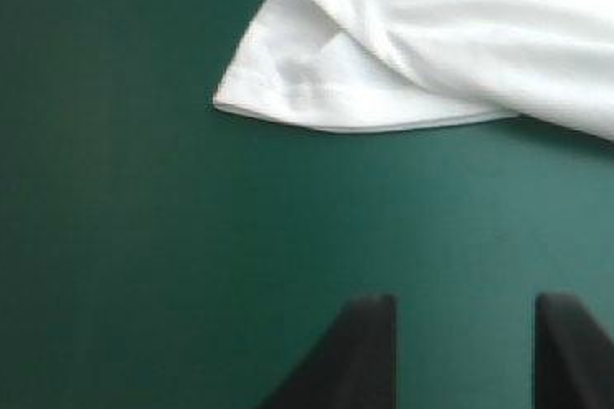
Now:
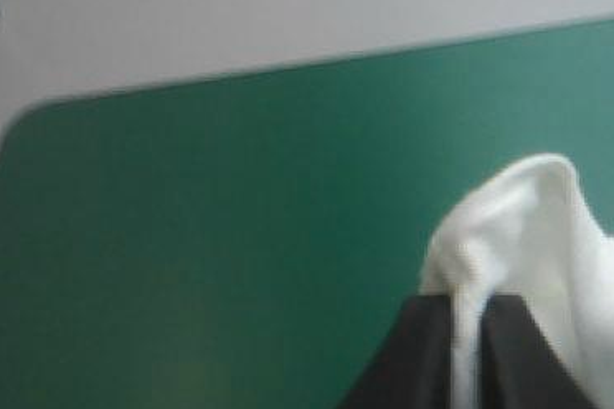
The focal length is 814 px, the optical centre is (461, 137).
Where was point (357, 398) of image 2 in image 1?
on the gripper
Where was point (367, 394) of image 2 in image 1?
on the gripper
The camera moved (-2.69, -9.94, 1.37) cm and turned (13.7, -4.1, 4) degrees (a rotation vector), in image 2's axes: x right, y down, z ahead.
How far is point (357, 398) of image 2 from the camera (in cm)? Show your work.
Match in image 1: it moves with the camera, so can't triangulate
Depth by eye ~ 8.7 cm
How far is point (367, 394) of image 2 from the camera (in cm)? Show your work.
Match in image 1: it moves with the camera, so can't triangulate
Depth by eye ~ 8.8 cm
